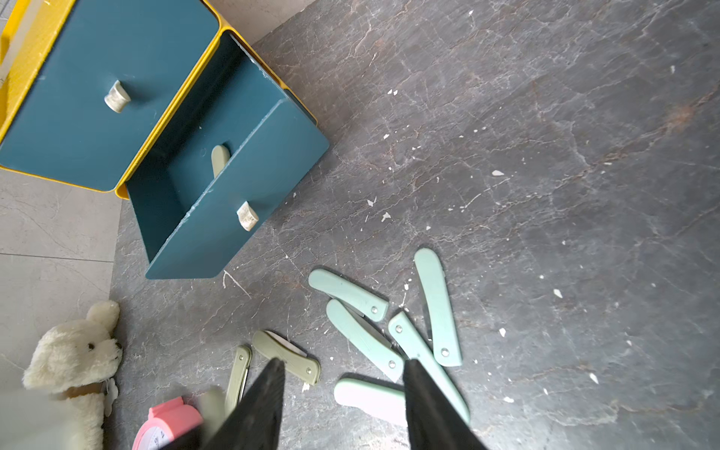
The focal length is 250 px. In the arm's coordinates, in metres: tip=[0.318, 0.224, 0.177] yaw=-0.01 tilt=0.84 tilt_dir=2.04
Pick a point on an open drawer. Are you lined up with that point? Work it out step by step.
Open drawer: pixel (233, 175)
Where the gripper would land if lowered vertically: (427, 326)
Error right in the picture: about -0.112 m
Error up in the picture: about 0.108 m
Picture right, in the arm's axes = (cos(yaw), sin(yaw)) = (cos(-0.01), sin(-0.01)) = (1.000, -0.010)
Picture up, in the arm's axes = (-sin(yaw), cos(yaw)) = (0.010, 1.000)
Move = error right * picture right + error up * picture up = -0.112 * (1.000, -0.010) + 0.108 * (0.010, 1.000) = (-0.111, 0.109) m
Goal = tip + move = (0.318, 0.224) + (-0.111, 0.109) = (0.207, 0.333) m
Distance to move = sqrt((-0.111)^2 + 0.109^2) = 0.156 m
Lined up (within 0.02 m)? 0.156 >= 0.02, so no
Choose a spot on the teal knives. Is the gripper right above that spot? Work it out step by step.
Teal knives: pixel (364, 339)
Where the gripper would land if lowered vertically: (427, 326)
Error right in the picture: about -0.061 m
Error up in the picture: about -0.014 m
Picture right, in the arm's axes = (cos(yaw), sin(yaw)) = (cos(-0.01), sin(-0.01)) = (1.000, -0.010)
Picture up, in the arm's axes = (-sin(yaw), cos(yaw)) = (0.010, 1.000)
Move = error right * picture right + error up * picture up = -0.061 * (1.000, -0.010) + (-0.014) * (0.010, 1.000) = (-0.061, -0.013) m
Goal = tip + move = (0.318, 0.224) + (-0.061, -0.013) = (0.257, 0.211) m
Distance to move = sqrt((-0.061)^2 + (-0.013)^2) = 0.062 m
Lined up (within 0.02 m)? 0.062 >= 0.02, so no
